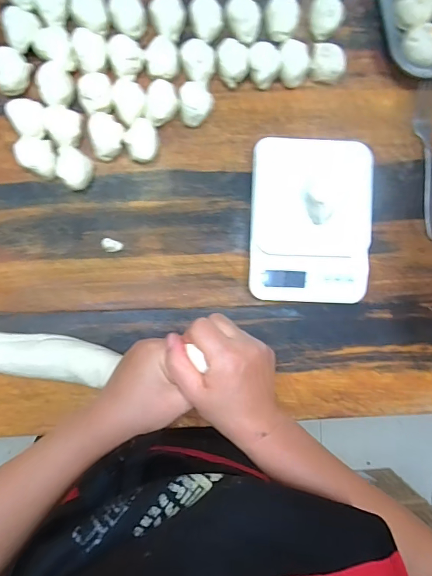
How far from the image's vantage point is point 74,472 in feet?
1.045

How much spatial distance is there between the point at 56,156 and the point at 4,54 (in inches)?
5.45

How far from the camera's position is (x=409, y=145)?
0.532 m

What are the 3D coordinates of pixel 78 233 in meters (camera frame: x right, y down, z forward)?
(-0.176, -0.069, 0.511)

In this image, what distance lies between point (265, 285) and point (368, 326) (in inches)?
6.03

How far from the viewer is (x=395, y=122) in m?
0.532

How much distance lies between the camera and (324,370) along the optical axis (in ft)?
1.727

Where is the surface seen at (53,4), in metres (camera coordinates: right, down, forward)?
(-0.201, -0.350, 0.493)

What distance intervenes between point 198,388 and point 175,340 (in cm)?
4.6

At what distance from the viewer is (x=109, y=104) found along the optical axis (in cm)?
49.6

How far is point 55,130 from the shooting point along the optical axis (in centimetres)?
49.1

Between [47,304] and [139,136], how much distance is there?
24.1cm

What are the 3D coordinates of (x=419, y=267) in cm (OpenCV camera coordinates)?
(27.3, -2.7, 53.6)

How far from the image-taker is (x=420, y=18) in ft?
1.671

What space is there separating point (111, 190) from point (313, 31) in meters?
0.331

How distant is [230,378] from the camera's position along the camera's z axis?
12.81 inches

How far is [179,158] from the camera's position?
51.7cm

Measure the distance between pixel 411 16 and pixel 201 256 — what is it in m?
0.406
